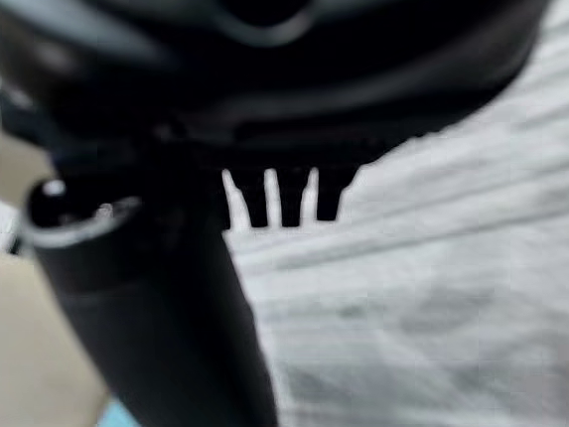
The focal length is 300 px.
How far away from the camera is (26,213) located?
0.196 feet

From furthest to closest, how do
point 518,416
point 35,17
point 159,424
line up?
point 518,416 → point 159,424 → point 35,17

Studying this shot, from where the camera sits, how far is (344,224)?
0.286 metres

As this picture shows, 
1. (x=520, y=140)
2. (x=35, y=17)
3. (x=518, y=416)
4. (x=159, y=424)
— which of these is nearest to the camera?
(x=35, y=17)

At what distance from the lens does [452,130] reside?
26.1cm

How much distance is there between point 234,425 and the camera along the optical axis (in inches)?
2.97

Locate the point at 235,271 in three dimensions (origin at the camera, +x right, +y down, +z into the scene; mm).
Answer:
(-12, 15, 75)

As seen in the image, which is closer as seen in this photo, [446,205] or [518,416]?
[518,416]

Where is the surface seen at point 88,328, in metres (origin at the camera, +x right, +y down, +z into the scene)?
(-0.037, 0.021, 0.055)

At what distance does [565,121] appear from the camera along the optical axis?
0.690 feet

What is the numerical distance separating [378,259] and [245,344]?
195 mm

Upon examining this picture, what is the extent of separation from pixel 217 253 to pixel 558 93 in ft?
0.930

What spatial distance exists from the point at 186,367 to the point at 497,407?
18.9 cm

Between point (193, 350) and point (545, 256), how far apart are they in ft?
0.710

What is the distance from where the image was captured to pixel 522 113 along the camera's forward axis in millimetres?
231

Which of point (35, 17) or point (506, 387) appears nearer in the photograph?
point (35, 17)

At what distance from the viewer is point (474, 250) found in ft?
0.682

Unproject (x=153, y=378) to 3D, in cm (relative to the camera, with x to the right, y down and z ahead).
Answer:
(-2.8, 3.5, 6.2)

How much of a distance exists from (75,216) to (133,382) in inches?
1.45

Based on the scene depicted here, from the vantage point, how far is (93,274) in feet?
0.164

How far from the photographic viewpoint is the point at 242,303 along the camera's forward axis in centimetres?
7.5

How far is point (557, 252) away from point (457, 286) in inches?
2.33

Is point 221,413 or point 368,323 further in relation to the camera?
point 368,323
